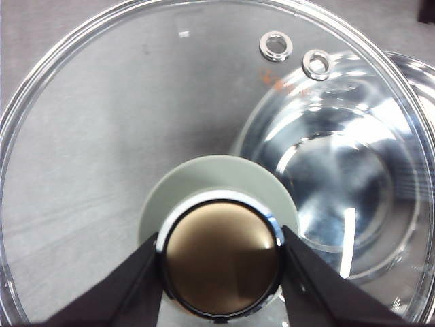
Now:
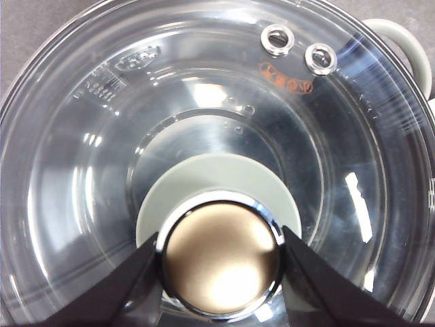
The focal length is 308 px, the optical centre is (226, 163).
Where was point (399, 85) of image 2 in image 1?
out of view
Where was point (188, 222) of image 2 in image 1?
moved
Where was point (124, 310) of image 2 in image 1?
on the gripper
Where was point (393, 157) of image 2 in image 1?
out of view
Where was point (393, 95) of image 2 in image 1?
out of view
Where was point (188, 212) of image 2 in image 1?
moved
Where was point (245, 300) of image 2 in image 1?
moved
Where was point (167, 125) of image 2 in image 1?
[319, 135]
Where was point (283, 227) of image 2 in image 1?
moved
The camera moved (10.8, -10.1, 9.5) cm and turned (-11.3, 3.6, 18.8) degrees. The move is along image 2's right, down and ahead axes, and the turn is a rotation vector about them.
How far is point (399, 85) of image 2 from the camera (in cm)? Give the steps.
In image 1: out of view, so can't triangulate
Estimated depth ~ 16.6 cm
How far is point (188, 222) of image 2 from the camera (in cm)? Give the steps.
In image 1: it moved, so can't triangulate
Estimated depth ~ 10.4 cm
